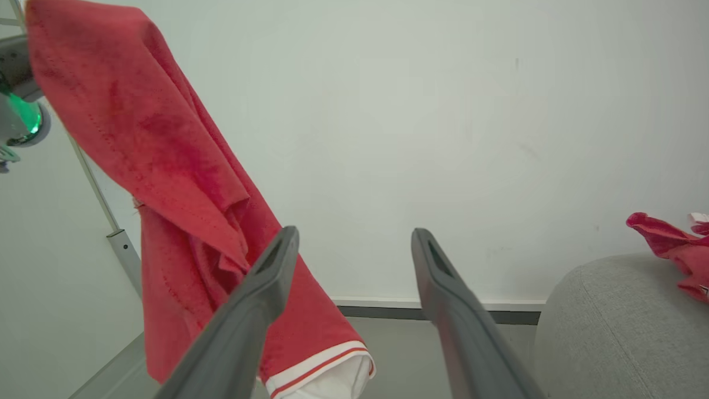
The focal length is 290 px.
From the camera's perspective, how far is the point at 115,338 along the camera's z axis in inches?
28.93

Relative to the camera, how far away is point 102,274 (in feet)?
2.401

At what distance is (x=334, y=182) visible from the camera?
68.9 centimetres

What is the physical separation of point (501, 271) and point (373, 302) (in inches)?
13.37

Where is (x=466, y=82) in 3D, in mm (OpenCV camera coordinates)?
(206, -217, 538)

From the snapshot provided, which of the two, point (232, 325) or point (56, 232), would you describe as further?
point (56, 232)

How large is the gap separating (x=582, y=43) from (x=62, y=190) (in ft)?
3.695

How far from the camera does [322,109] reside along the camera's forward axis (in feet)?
2.088

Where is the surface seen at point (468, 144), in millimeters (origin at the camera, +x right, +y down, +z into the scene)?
(226, -110, 574)

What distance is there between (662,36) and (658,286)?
1.360 ft

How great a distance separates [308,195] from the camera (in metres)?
0.723

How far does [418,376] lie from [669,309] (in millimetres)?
493

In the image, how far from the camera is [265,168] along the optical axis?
0.731 meters

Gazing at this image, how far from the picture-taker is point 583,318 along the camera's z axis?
1.022 feet

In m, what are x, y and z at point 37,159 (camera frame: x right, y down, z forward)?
(-0.723, -0.093, 0.635)

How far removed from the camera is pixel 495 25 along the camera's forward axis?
0.495 m

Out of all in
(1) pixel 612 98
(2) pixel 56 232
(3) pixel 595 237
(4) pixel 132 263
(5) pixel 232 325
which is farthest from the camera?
(4) pixel 132 263

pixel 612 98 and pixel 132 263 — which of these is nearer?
pixel 612 98

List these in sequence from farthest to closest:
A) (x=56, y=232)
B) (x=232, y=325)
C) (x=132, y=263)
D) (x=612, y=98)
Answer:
1. (x=132, y=263)
2. (x=56, y=232)
3. (x=612, y=98)
4. (x=232, y=325)

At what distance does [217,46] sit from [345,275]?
630 mm

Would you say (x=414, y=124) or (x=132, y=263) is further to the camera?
(x=132, y=263)

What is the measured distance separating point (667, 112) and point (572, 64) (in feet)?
0.596

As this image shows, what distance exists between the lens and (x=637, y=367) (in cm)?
23.0
